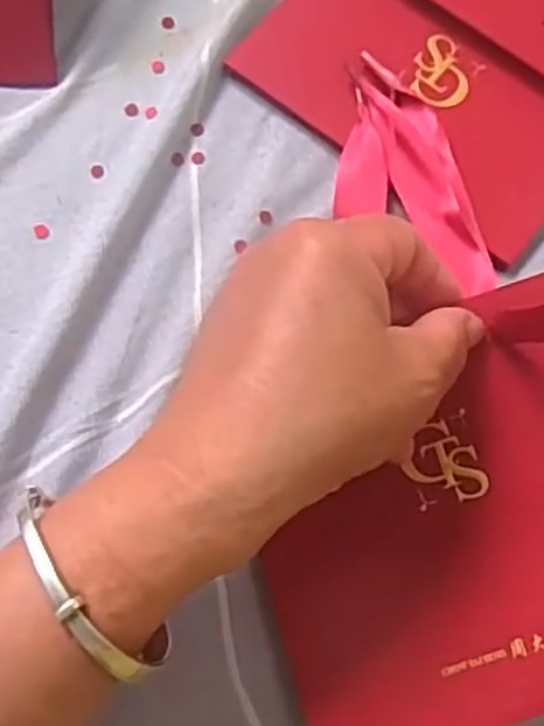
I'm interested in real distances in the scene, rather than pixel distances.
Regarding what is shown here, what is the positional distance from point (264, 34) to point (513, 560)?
8.84 inches

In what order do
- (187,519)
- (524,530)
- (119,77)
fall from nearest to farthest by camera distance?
1. (187,519)
2. (524,530)
3. (119,77)

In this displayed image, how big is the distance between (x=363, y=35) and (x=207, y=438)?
19.9 cm

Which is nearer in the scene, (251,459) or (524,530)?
(251,459)

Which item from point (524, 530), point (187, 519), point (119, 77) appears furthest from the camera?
point (119, 77)

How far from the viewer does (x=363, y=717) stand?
9.94 inches

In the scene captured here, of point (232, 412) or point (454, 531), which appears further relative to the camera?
point (454, 531)

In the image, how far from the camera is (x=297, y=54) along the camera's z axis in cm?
32.5

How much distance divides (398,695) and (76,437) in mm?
141

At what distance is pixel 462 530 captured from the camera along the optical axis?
10.75 inches

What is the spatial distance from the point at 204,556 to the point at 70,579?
0.110 ft

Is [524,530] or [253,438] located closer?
[253,438]

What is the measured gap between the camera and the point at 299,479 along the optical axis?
0.21 meters

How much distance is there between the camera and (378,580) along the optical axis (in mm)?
270

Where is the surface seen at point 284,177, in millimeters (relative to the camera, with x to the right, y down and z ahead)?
(5, -71, 317)

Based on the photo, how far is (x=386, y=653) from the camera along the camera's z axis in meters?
0.26

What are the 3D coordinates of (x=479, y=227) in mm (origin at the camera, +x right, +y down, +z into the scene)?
(78, -51, 304)

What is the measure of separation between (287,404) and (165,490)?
1.51 inches

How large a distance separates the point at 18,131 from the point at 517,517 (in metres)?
0.24

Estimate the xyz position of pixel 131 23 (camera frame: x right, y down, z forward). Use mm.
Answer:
(-57, -138, 338)

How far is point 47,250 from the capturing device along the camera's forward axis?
0.31m

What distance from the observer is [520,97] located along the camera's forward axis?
1.063 ft

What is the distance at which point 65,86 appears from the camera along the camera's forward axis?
328mm
